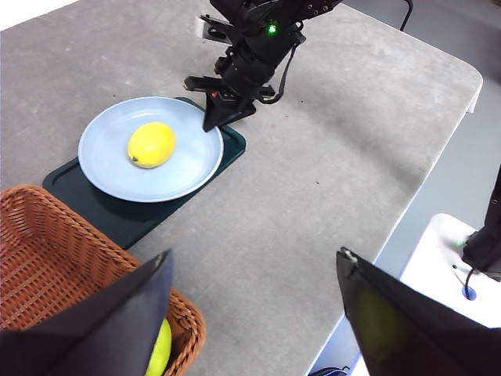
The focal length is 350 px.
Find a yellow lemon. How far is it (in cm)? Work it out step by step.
Position in the image: (153, 144)
Opposite edges: (127, 145), (175, 145)
Size in the image = 175 - 127 = 48 px
Physical size: about 6.5 cm
Depth = focal length * physical size / size in the image = 350 * 6.5 / 48 = 47.4 cm
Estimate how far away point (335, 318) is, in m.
0.082
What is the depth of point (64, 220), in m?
0.396
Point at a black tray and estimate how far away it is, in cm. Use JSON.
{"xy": [118, 215], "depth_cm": 47.0}
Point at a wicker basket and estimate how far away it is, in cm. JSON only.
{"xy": [47, 251], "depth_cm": 43.0}
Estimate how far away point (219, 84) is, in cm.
50.9
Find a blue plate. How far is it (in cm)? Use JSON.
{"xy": [189, 168], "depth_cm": 52.6}
